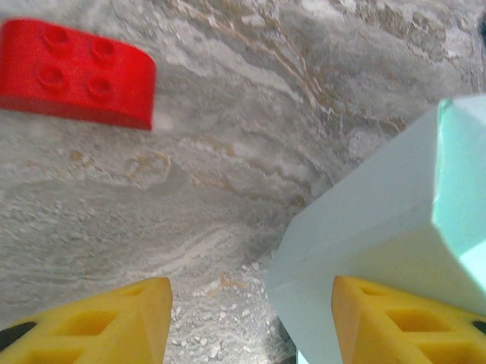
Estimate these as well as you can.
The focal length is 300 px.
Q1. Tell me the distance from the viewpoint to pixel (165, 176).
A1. ~145mm

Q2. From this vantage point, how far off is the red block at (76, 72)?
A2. ~117mm

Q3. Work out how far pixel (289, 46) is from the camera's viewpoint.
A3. ~194mm

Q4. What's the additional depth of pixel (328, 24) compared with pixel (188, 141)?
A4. ~61mm

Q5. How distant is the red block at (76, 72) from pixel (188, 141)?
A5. ~57mm

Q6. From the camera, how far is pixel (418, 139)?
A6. ~90mm

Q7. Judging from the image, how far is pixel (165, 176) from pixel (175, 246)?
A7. ~34mm

